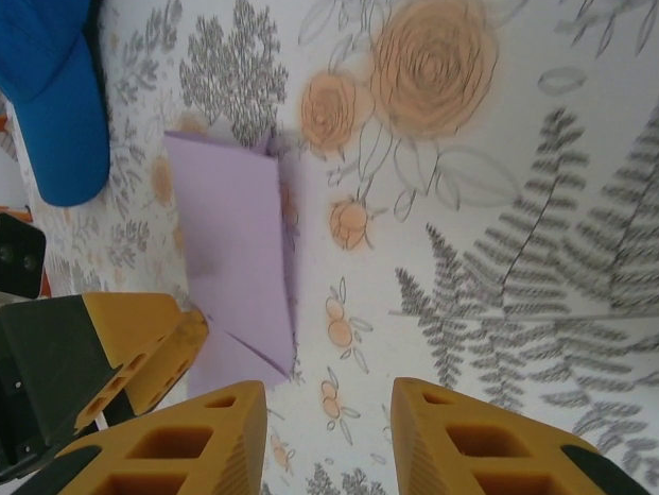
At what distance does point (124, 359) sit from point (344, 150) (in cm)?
12.4

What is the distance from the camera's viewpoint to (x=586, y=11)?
0.089 m

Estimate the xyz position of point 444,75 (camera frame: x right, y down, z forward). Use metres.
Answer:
(0.031, -0.047, 0.114)

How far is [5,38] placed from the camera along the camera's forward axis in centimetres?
25.8

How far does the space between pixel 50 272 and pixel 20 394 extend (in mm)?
468

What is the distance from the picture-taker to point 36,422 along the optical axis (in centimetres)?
17.0

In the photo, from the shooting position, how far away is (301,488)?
0.682 ft

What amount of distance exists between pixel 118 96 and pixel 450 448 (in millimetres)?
297

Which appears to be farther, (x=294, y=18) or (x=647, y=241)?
(x=294, y=18)

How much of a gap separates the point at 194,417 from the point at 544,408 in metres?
0.091

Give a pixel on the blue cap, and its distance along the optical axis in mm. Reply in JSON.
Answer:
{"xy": [50, 89], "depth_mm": 287}

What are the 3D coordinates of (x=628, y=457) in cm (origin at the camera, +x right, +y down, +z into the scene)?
(7.2, 5.0, 10.0)

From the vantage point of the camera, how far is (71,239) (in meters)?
0.442

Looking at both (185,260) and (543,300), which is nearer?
(543,300)

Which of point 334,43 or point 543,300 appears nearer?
point 543,300

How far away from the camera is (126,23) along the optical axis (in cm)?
24.7

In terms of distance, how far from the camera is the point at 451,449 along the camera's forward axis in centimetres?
6.3

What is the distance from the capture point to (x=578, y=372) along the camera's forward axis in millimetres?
104
